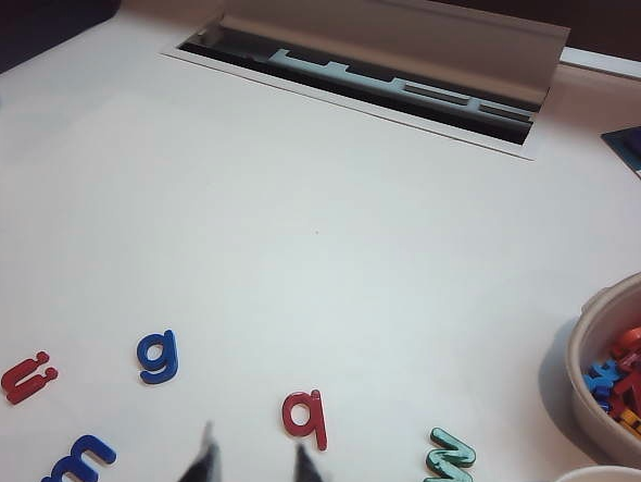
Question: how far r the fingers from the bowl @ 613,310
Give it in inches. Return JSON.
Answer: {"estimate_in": 9.6}

